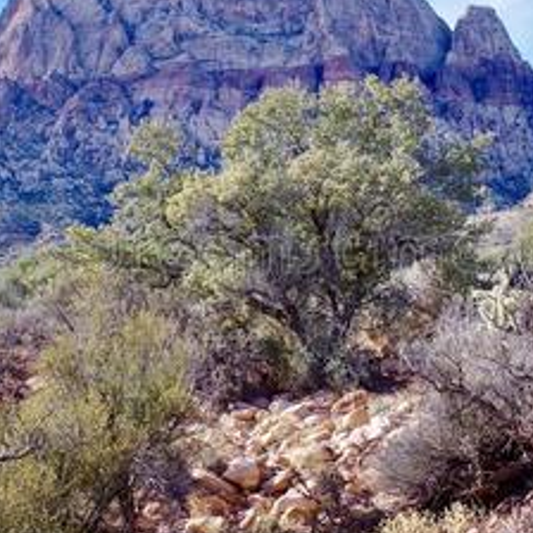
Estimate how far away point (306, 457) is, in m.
6.68
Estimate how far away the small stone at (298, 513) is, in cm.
570.7
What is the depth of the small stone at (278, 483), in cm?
638.7
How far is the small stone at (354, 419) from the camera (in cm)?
727.0
